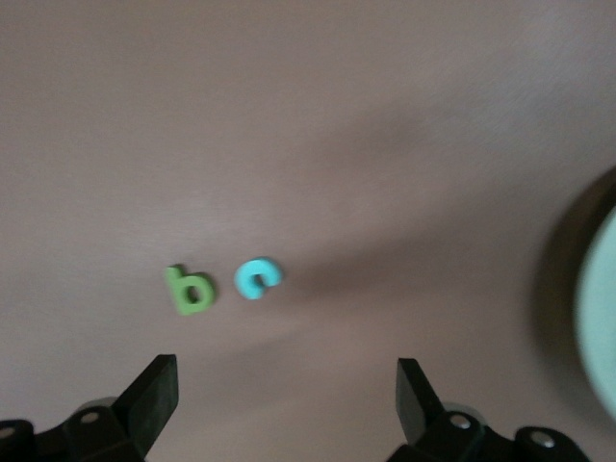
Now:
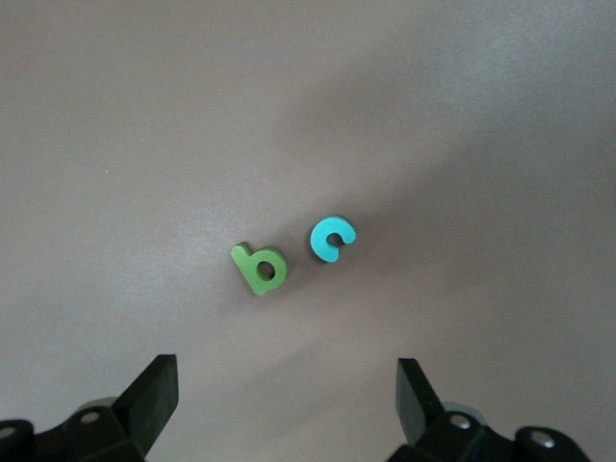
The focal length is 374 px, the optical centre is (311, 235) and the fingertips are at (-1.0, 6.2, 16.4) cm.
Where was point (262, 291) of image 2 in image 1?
[186, 312]
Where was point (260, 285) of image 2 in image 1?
[185, 306]
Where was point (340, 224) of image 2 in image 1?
[268, 267]
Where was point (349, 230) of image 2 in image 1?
[276, 273]
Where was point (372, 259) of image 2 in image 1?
[299, 297]
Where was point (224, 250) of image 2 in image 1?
[161, 268]
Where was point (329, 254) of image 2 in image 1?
[252, 292]
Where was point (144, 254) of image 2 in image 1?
[88, 256]
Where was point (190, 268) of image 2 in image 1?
[126, 276]
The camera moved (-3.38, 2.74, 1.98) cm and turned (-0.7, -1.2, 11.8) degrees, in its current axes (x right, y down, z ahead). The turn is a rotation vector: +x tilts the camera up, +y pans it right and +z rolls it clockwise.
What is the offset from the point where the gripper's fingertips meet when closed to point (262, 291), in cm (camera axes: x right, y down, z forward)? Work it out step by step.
In image 1: (186, 312)
Lens distortion: small
Without the rotation = (186, 312) rotated by (0.7, 1.2, -11.8) degrees = (213, 330)
Parallax in x = 213 - 262 = -49 px
Pixels from centre = 213 - 311 = -98 px
Depth = (focal length · move right - pixels from centre · move ahead) / parallax = (374 · (-3.38) - (-98) · 1.98) / (-49) = (-1264.12 - (-194.04)) / (-49) = -1070.08 / (-49) = 21.8 cm
Right of the camera = (x - centre x) · depth / focal length = (262 - 311) · 21.8 / 374 = -2.9 cm
Down from the camera = (y - centre y) · depth / focal length = (291 - 235) · 21.8 / 374 = 3.3 cm
Offset = (right, down, depth) - fingertips = (-2.9, 3.3, 21.8) - (-1.0, 6.2, 16.4) = (-1.9, -2.9, 5.4) cm
Between the fingers? no
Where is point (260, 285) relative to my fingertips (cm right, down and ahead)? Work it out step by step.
In image 1: (185, 306)
Lens distortion: small
Without the rotation = (185, 306) rotated by (0.7, 1.2, -11.8) degrees = (210, 324)
Parallax in x = 210 - 260 = -50 px
Pixels from centre = 210 - 311 = -101 px
Depth = (focal length · move right - pixels from centre · move ahead) / parallax = (374 · (-3.38) - (-101) · 1.98) / (-50) = (-1264.12 - (-199.98)) / (-50) = -1064.14 / (-50) = 21.3 cm
Right of the camera = (x - centre x) · depth / focal length = (260 - 311) · 21.3 / 374 = -2.9 cm
Down from the camera = (y - centre y) · depth / focal length = (285 - 235) · 21.3 / 374 = 2.8 cm
Offset = (right, down, depth) - fingertips = (-2.9, 2.8, 21.3) - (-1.0, 6.2, 16.4) = (-1.9, -3.4, 4.9) cm
Between the fingers? no
